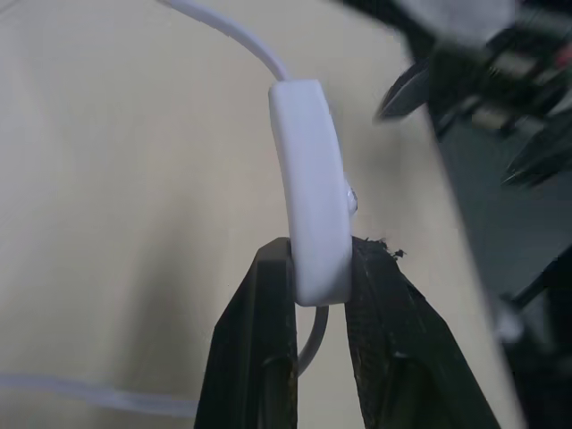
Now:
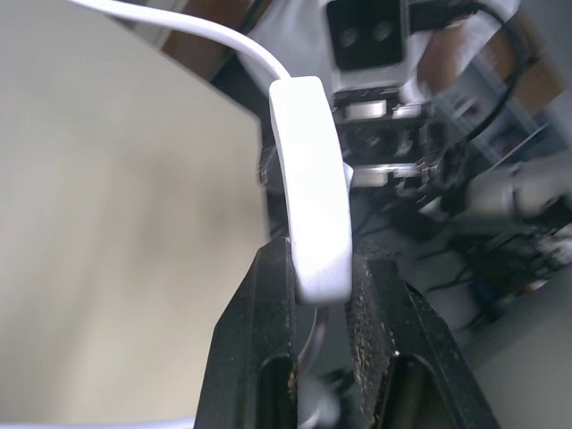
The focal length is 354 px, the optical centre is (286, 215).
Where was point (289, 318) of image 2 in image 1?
on the gripper
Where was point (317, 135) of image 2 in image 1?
moved
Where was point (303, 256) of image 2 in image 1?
moved
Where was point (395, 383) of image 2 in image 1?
on the gripper
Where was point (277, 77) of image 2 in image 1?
moved
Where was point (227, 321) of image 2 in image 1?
on the gripper
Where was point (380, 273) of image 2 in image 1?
on the gripper
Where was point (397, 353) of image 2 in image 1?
on the gripper
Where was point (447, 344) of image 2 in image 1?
on the gripper
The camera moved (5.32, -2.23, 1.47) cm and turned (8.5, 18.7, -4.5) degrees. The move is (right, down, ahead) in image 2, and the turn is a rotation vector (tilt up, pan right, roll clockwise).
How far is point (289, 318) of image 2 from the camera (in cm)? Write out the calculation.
Match in image 1: it moves with the camera, so can't triangulate
Estimated depth ≈ 6.5 cm
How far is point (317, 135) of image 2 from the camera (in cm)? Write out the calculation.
Match in image 1: it moved, so can't triangulate
Estimated depth ≈ 8.9 cm
